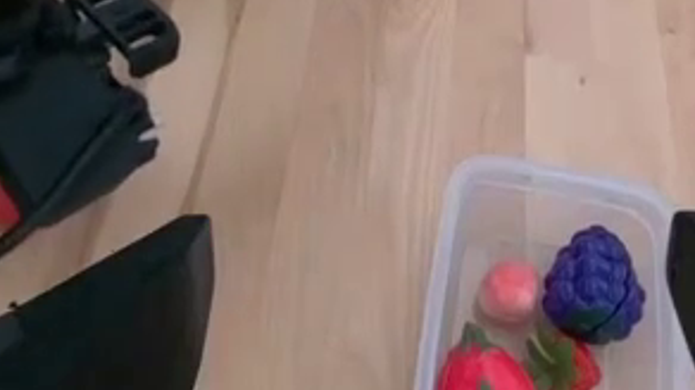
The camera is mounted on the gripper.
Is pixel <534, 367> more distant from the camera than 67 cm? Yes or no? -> No
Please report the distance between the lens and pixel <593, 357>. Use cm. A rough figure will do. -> Approximately 40 cm
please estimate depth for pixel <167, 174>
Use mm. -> Approximately 445 mm
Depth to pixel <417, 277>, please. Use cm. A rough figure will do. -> Approximately 43 cm
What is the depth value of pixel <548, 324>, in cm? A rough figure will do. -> Approximately 41 cm
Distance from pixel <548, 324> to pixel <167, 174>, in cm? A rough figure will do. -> Approximately 22 cm
